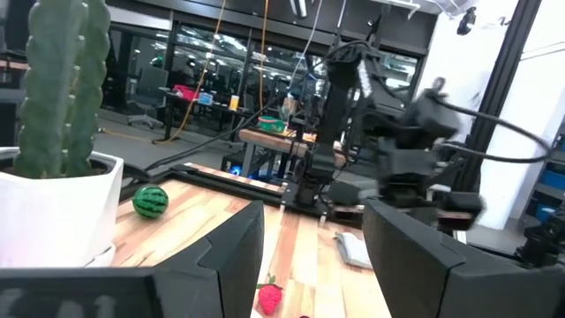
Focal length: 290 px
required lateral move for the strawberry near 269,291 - Left.
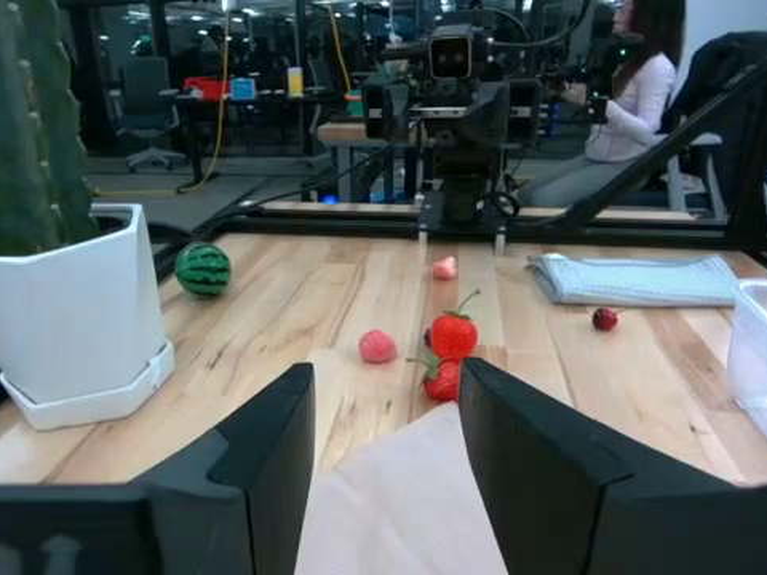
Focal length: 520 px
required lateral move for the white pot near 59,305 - Left.
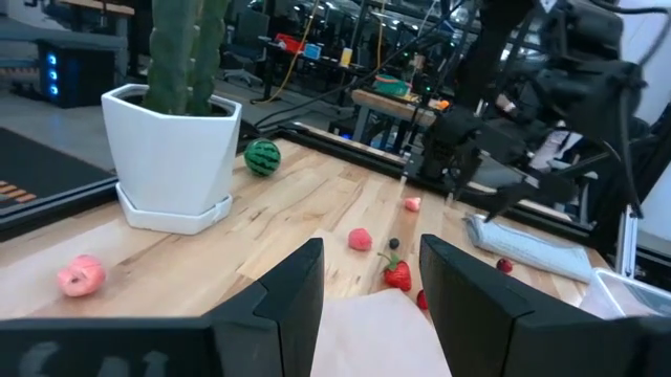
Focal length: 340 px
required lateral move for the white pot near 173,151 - Left.
